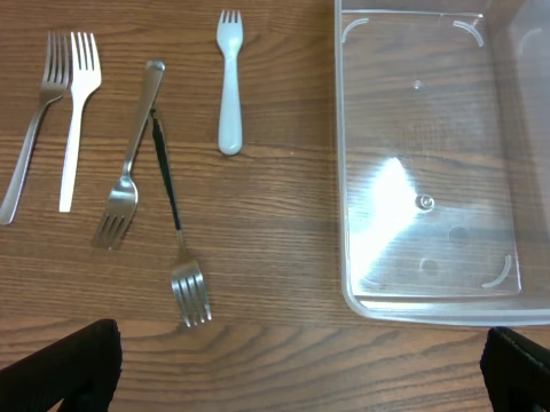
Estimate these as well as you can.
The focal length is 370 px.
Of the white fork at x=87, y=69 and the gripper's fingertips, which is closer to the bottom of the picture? The gripper's fingertips are nearer the bottom of the picture than the white fork at x=87, y=69.
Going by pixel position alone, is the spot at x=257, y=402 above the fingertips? No.
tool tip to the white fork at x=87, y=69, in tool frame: It's 20.8 cm left, 3.5 cm up and 30.6 cm forward.
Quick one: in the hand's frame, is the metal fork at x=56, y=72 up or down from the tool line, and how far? For the arm to point straight at the metal fork at x=56, y=72, its up/down shift in the gripper's frame is 3.3 cm up.
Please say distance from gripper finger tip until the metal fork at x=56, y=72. 38.6 cm away.
